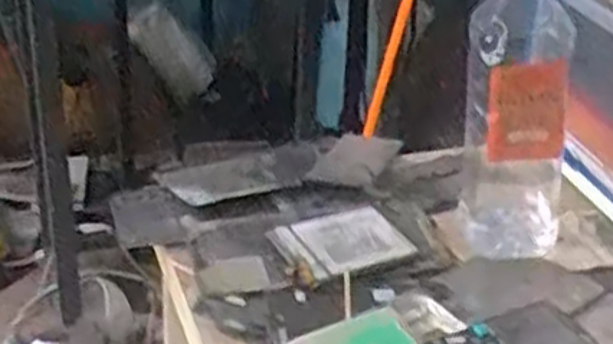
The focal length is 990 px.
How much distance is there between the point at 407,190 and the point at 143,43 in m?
1.599

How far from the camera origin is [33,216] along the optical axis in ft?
6.273

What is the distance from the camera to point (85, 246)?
1772 millimetres

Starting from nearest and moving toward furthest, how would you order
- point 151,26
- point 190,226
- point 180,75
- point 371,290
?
1. point 371,290
2. point 190,226
3. point 151,26
4. point 180,75

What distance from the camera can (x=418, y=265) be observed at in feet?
1.965

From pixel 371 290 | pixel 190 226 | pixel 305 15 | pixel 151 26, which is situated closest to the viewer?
pixel 371 290

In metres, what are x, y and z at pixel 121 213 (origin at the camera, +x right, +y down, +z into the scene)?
(-0.122, 0.027, 0.665)

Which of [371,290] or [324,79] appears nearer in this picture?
[371,290]

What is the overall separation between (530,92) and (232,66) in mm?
1577

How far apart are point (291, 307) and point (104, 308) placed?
109.8 cm

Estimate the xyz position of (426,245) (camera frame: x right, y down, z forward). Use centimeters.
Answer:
(7.5, 4.6, 61.5)

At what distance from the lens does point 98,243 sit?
1768 mm

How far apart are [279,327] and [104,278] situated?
111.9 cm

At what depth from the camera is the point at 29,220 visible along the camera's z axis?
6.226 feet

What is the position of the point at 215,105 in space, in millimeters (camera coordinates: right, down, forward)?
(-206, -150, 2259)

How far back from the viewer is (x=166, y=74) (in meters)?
2.370

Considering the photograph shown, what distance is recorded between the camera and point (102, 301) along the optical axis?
160.5 cm

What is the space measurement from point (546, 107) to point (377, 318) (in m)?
0.167

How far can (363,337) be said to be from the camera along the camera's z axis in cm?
52.9

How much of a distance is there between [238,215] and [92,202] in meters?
1.414

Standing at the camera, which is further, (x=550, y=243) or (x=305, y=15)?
(x=305, y=15)

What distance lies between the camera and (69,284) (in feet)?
5.338

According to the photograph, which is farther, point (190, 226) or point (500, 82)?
point (190, 226)
